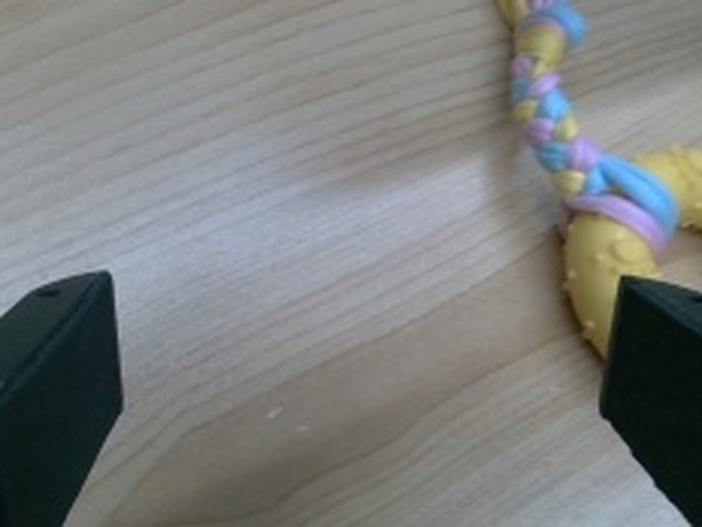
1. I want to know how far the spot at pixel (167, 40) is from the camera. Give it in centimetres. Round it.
18 cm
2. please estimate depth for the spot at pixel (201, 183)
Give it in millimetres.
163 mm
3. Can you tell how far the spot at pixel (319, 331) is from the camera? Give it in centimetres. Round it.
15 cm
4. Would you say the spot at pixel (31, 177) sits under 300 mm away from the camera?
yes
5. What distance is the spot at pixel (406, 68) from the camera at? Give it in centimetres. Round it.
19 cm
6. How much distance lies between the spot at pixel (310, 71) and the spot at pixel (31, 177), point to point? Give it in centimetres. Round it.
8 cm
